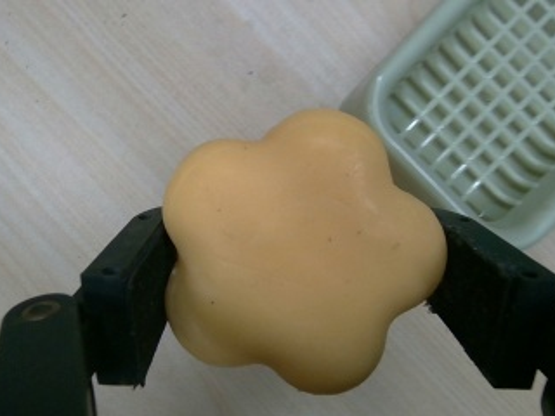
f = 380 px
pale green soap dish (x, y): (505, 122)
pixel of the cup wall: not visible
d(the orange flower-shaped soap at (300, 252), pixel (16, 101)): 0.147 meters
